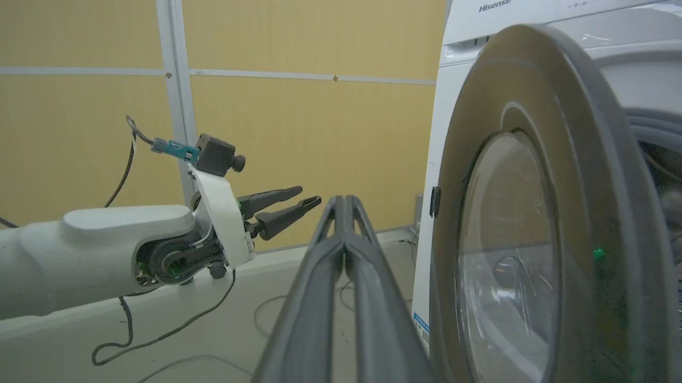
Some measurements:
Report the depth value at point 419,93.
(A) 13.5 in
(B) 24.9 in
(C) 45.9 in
C

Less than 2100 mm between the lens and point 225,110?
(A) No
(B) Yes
B

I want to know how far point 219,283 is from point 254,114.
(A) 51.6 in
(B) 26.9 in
B

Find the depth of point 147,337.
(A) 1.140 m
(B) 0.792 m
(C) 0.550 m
B

